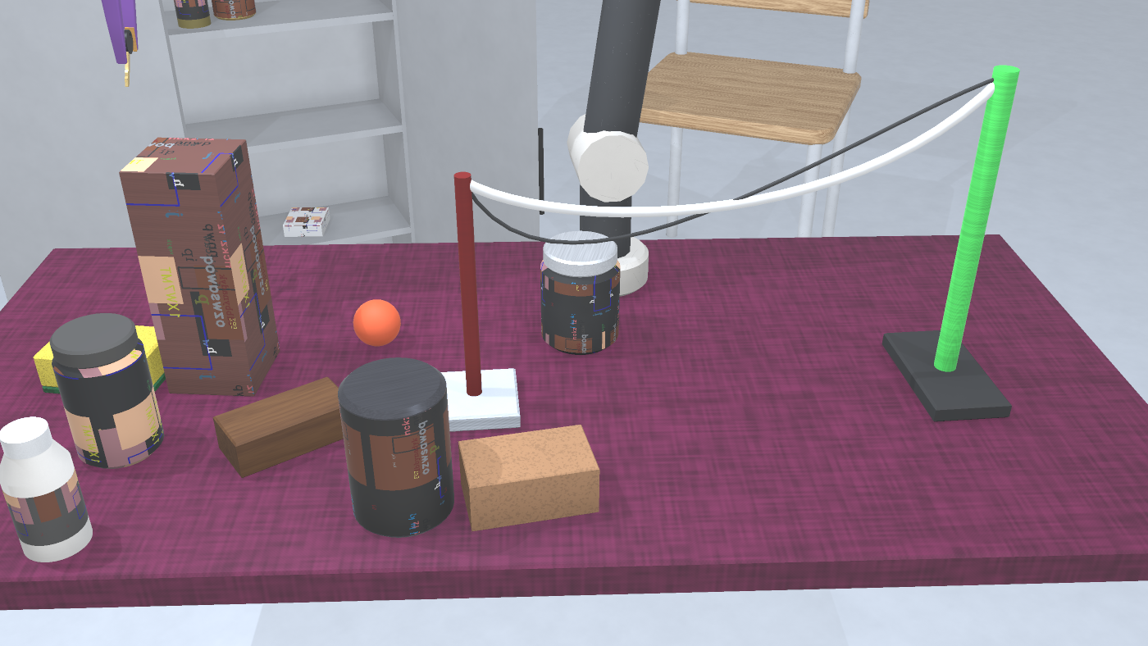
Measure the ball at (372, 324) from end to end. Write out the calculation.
Physical size ~ 4.2 cm
Opposite edges: (355, 333), (397, 312)
Apparent size = sqrt((397 - 355)**2 + (333 - 312)**2) = 47 px
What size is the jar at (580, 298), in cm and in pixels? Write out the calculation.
Physical size ~ 9.9 cm
Opposite edges: (580, 244), (580, 354)
Apparent size = 354 - 244 = 110 px
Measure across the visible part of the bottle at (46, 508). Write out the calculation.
Physical size ~ 10.3 cm
Opposite edges: (19, 419), (62, 558)
Apparent size = sqrt((62 - 19)**2 + (558 - 419)**2) = 145 px
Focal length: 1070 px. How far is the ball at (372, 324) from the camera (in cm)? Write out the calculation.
Distance from the camera = focal length * physical size / apparent size = 1070 * 4.2 / 47 = 95.6 cm
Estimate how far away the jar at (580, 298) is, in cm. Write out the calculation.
Distance from the camera = focal length * physical size / apparent size = 1070 * 9.9 / 110 = 96.3 cm
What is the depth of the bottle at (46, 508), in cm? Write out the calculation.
Distance from the camera = focal length * physical size / apparent size = 1070 * 10.3 / 145 = 76.0 cm
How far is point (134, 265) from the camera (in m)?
1.129
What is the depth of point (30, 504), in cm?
71.7
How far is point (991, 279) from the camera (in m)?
1.103
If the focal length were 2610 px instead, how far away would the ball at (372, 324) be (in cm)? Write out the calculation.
Distance from the camera = focal length * physical size / apparent size = 2610 * 4.2 / 47 = 233.2 cm
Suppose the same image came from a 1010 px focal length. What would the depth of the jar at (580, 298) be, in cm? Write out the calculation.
Distance from the camera = focal length * physical size / apparent size = 1010 * 9.9 / 110 = 90.9 cm
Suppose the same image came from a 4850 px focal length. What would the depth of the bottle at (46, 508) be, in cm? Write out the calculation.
Distance from the camera = focal length * physical size / apparent size = 4850 * 10.3 / 145 = 344.5 cm
